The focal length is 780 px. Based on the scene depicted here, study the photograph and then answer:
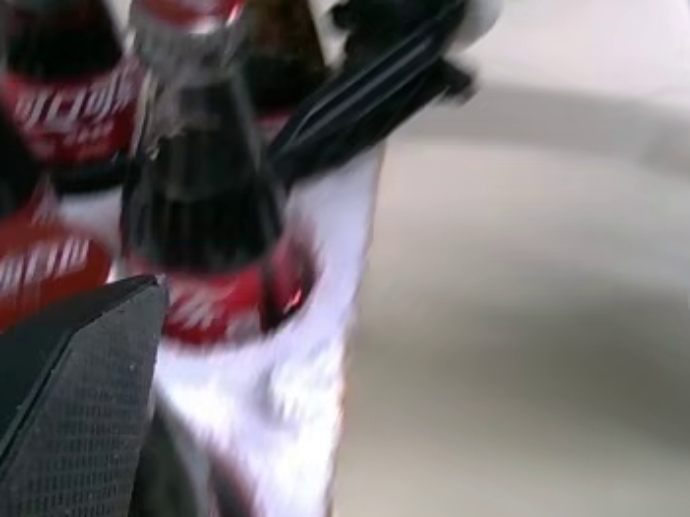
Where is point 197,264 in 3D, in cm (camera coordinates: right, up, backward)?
(-4.0, -0.2, -21.3)

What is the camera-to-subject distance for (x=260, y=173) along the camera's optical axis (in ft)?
0.711

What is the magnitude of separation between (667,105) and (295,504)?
419 millimetres

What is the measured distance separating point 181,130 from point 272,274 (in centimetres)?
5.2

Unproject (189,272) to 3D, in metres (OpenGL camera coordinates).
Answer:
(-0.042, -0.004, -0.213)

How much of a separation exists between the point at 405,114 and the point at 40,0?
131 millimetres

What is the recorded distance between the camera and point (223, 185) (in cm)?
20.7

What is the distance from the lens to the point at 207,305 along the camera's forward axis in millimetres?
218

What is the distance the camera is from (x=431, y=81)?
261 millimetres

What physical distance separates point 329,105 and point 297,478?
12.0 cm

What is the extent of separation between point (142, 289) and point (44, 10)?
21.0 cm

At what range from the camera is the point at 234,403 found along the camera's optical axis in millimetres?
206

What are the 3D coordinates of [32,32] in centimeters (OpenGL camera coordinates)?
(-10.8, 7.9, -26.9)

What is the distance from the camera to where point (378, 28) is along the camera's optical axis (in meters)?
0.262

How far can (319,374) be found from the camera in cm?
21.4

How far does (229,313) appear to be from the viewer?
221 mm

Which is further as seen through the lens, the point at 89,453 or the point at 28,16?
the point at 28,16

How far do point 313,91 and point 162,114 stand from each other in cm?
8.2

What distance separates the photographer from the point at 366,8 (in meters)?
0.262
